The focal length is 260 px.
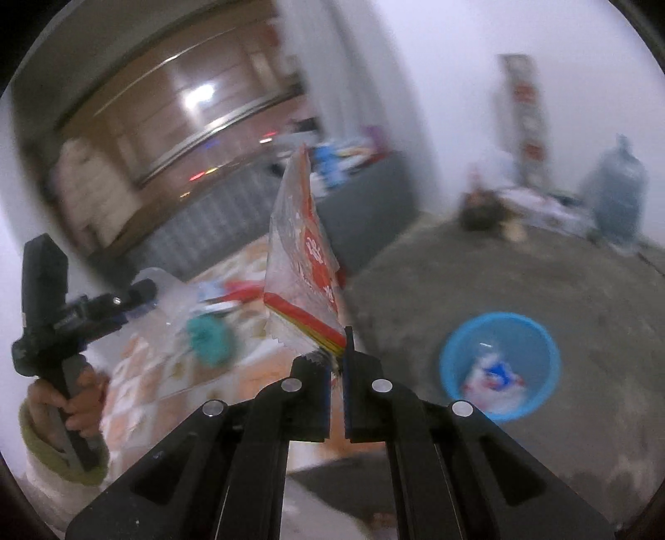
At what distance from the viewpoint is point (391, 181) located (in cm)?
116.3

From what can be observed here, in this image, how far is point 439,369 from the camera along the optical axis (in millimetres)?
691

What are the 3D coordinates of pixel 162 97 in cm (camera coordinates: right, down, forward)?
(-168.2, -167.1, 155.9)

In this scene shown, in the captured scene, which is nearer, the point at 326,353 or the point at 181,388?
the point at 326,353

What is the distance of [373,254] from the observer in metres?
1.233

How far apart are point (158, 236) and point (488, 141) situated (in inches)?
111.31

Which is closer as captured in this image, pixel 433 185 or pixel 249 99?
pixel 433 185

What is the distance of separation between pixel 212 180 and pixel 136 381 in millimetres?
2161

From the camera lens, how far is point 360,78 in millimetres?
1148

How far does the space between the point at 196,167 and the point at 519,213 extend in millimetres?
2486

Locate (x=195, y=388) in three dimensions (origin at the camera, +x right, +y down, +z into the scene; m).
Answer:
(-0.218, 0.175, 0.319)

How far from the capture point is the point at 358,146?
4.114 feet

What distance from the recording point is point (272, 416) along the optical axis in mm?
65

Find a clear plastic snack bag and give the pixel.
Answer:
[304, 258]

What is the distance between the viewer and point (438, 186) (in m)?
1.193

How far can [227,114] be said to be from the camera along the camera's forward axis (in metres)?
1.892

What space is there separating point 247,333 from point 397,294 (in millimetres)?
735

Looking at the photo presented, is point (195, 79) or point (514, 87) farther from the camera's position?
point (195, 79)

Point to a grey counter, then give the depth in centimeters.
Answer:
(366, 195), 109.8 centimeters

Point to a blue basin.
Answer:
[501,366]
